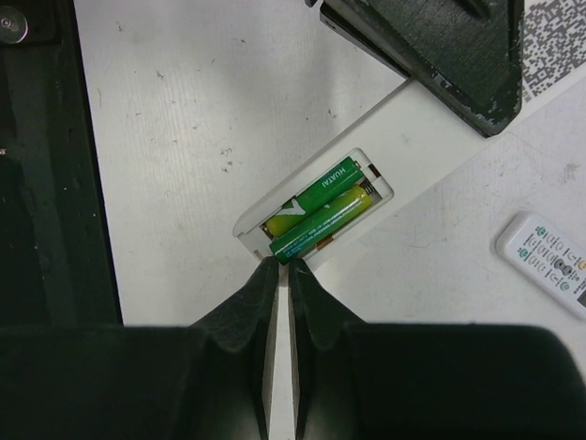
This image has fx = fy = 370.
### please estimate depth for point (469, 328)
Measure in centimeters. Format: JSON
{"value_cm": 3}

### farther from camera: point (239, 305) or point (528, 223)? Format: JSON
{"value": "point (528, 223)"}

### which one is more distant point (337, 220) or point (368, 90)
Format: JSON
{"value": "point (368, 90)"}

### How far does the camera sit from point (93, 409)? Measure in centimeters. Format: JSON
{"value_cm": 3}

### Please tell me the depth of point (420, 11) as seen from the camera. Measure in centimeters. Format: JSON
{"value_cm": 11}

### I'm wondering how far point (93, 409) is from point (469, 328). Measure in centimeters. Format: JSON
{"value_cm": 3}

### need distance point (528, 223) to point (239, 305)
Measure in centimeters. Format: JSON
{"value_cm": 33}

